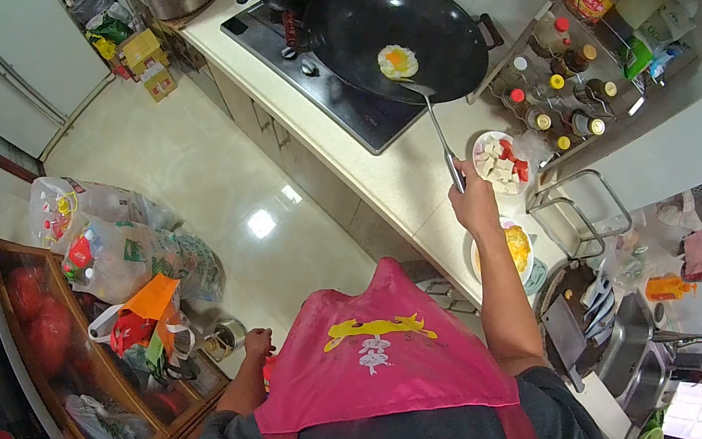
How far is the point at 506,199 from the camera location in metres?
0.745

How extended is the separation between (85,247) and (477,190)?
1086 millimetres

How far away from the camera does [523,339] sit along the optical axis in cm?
37.7

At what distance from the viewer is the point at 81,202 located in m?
0.742

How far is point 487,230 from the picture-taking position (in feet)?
1.444

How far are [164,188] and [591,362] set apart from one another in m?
2.062

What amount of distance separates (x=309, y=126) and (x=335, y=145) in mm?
90

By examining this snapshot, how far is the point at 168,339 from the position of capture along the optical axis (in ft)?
2.545

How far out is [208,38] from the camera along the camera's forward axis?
81.2cm

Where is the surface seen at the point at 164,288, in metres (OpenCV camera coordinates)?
(-0.659, 0.245, 0.913)

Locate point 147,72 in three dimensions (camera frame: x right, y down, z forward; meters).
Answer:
(-1.207, -0.861, 1.349)

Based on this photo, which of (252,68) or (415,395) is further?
(252,68)

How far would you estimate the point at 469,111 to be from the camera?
82.8 cm

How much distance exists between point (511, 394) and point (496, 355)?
205 millimetres

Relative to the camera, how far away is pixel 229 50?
80.7cm

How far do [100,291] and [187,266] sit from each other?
0.428 m

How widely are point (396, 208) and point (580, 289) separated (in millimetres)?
602

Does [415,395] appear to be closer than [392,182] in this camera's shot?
Yes

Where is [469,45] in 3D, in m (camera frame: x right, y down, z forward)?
(0.317, -0.466, 0.678)

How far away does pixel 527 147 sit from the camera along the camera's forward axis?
726 millimetres
